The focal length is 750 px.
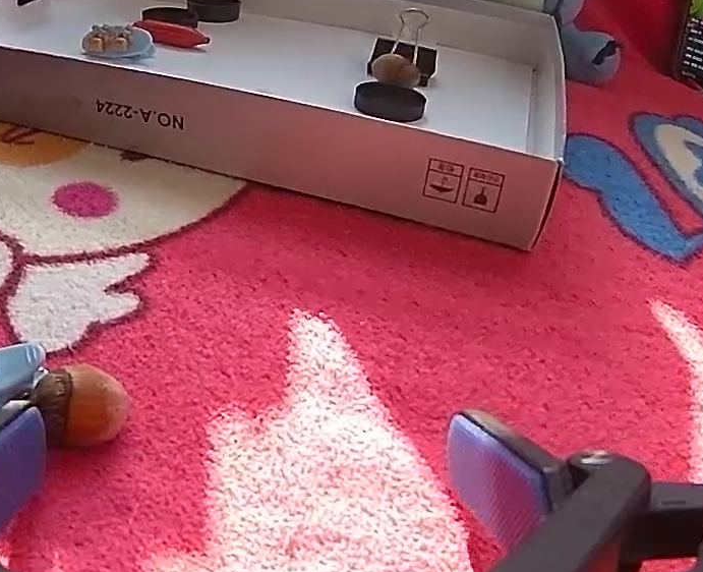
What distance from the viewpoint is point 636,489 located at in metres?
0.086

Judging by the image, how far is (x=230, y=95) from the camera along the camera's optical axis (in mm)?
256

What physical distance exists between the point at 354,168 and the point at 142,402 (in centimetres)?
11.7

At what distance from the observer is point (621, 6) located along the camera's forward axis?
0.498 meters

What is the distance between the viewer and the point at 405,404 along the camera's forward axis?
19.4 centimetres

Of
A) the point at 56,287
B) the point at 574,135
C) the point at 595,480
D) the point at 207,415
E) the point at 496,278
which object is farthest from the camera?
the point at 574,135

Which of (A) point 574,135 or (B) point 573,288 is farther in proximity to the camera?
(A) point 574,135

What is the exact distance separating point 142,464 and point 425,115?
0.236 m

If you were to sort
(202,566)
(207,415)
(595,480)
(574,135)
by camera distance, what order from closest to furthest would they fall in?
(595,480)
(202,566)
(207,415)
(574,135)

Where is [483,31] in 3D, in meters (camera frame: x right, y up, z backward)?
(0.082, 0.151, -0.435)

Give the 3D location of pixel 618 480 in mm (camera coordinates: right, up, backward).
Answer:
(33, -24, -88)

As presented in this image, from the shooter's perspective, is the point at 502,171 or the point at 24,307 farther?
the point at 502,171

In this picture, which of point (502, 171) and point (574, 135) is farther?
point (574, 135)

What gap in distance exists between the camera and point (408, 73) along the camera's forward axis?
1.197ft

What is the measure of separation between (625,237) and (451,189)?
78 mm

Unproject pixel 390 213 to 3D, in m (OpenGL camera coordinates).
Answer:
(0.014, 0.025, -0.266)

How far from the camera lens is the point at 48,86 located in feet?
0.891

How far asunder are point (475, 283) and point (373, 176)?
52 mm

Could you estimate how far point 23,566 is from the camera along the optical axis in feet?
0.445

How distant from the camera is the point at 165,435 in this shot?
0.569 ft

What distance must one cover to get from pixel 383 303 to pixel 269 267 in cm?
3.7

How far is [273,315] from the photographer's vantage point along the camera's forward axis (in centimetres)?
21.5

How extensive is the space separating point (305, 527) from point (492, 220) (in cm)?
13.7
